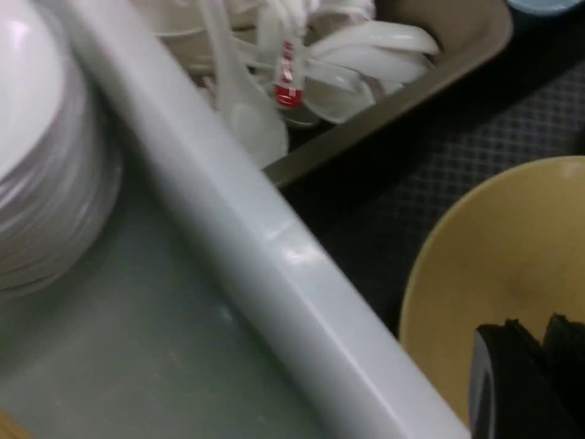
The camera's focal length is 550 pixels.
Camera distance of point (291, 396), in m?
0.332 m from the camera.
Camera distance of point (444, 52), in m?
0.370 m from the camera.
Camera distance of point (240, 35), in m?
0.370 m from the camera.
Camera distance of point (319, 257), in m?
0.221 m from the camera.
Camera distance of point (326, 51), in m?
0.365 m from the camera.
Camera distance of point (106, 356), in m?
0.341 m from the camera.
